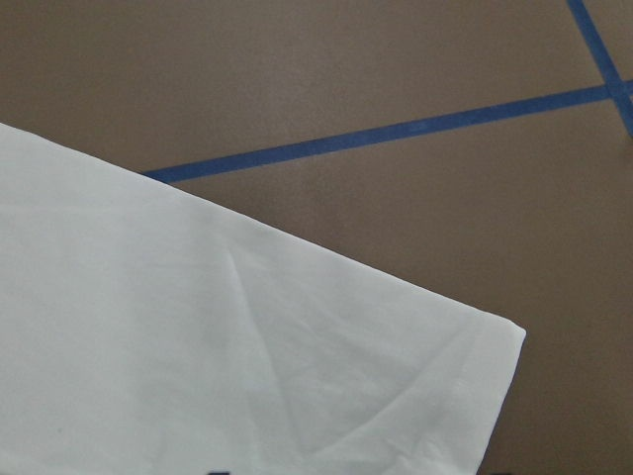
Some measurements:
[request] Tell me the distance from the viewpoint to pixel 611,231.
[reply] 241 mm
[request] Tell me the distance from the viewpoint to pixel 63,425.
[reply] 220 mm
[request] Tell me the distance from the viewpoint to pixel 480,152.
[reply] 259 mm
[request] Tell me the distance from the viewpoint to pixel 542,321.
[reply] 228 mm
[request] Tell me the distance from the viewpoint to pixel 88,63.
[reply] 292 mm
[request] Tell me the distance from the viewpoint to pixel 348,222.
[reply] 249 mm
